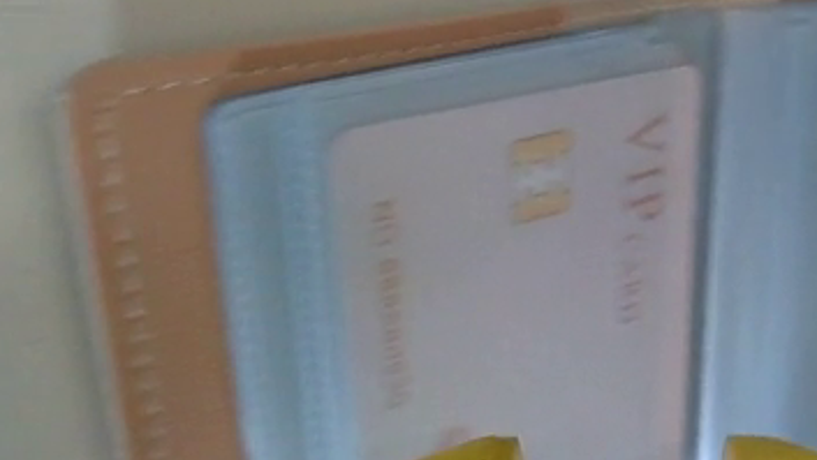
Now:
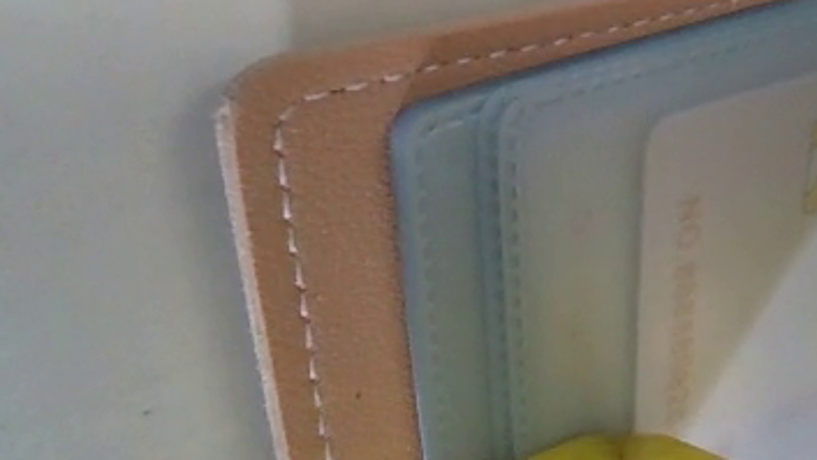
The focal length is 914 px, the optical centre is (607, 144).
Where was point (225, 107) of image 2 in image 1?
[63, 95]
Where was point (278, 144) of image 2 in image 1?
[104, 126]
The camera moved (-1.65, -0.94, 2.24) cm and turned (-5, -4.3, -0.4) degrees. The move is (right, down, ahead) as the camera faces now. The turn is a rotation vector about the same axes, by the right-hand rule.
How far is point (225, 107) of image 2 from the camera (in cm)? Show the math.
In image 1: (63, 95)
Lens distortion: small
Without the rotation = (63, 95) rotated by (5, 4.3, 0.4) degrees = (149, 15)
Parallax in y = 15 − 107 = -92 px
Pixels from centre = 15 − 144 = -129 px
Depth = (focal length × move down − pixels from centre × move ahead) ÷ parallax = (914 × (-0.94) − (-129) × 2.24) ÷ (-92) = (-859.16 − (-288.96)) ÷ (-92) = -570.2 ÷ (-92) = 6.2 cm
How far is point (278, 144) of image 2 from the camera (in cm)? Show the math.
In image 1: (104, 126)
Lens distortion: small
Without the rotation = (104, 126) rotated by (5, 4.3, 0.4) degrees = (188, 45)
Parallax in y = 45 − 144 = -99 px
Pixels from centre = 45 − 144 = -99 px
Depth = (focal length × move down − pixels from centre × move ahead) ÷ parallax = (914 × (-0.94) − (-99) × 2.24) ÷ (-99) = (-859.16 − (-221.76)) ÷ (-99) = -637.4 ÷ (-99) = 6.4 cm
